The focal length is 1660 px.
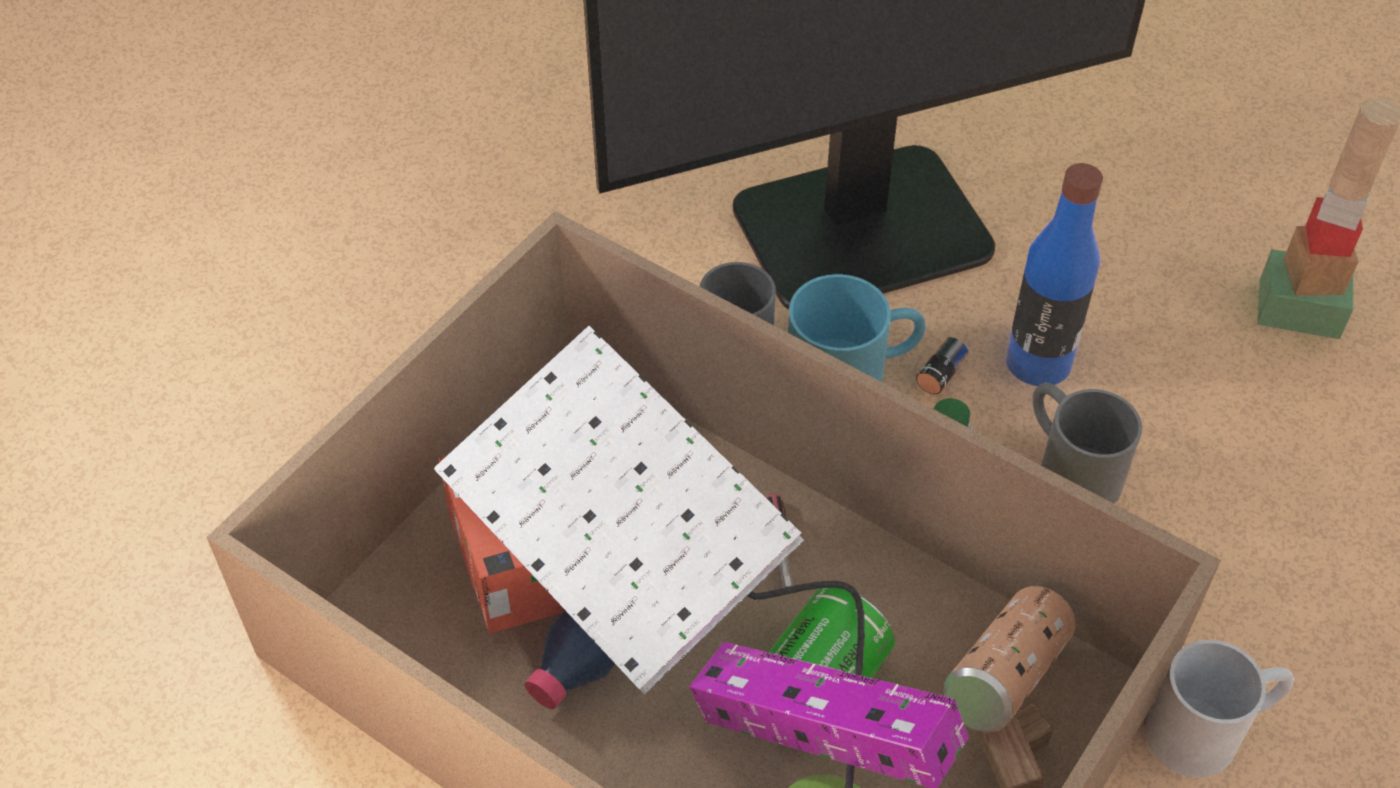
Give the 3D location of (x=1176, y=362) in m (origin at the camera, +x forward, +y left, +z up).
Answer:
(1.508, -0.432, 0.029)

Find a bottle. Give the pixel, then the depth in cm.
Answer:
[1057,284], 138.7 cm

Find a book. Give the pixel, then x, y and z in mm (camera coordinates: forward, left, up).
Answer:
(619, 508), at (1226, 59, -84)

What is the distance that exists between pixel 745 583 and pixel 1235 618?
428mm

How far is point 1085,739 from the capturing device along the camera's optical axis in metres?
1.27

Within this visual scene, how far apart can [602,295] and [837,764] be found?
0.44 metres

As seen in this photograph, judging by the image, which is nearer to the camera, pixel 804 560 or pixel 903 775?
pixel 903 775

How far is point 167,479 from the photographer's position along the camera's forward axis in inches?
56.31

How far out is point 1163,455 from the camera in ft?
4.73

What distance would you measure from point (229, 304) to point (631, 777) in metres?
0.62

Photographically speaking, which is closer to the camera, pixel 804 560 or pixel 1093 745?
pixel 1093 745

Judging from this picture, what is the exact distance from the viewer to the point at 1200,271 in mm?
1578

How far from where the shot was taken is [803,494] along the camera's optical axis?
4.641ft

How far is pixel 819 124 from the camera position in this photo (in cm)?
147.5

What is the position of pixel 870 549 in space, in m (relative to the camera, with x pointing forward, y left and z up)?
(1.380, -0.141, -0.129)

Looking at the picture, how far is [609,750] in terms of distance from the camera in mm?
1267

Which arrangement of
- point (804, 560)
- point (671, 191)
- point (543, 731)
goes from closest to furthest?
point (543, 731) < point (804, 560) < point (671, 191)

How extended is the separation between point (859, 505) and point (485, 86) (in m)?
0.65

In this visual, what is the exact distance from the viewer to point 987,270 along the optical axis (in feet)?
5.18
